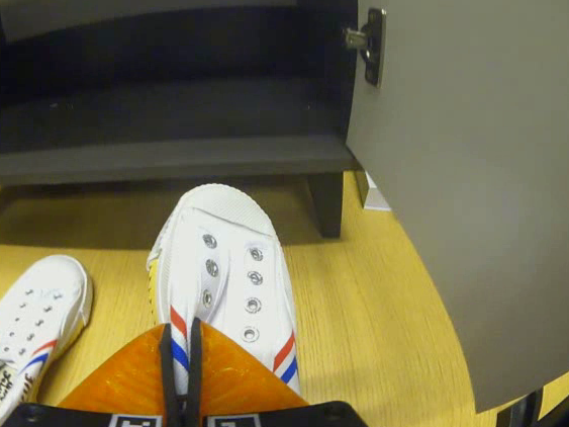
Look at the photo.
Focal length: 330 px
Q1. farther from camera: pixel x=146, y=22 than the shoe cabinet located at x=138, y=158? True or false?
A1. True.

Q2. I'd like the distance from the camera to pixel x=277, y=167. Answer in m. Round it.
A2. 0.26 m.

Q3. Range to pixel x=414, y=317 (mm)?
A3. 293 mm.

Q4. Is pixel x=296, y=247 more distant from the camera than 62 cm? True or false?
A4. False.

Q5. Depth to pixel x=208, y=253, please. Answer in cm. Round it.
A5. 16 cm.

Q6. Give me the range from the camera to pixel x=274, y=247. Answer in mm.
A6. 183 mm.

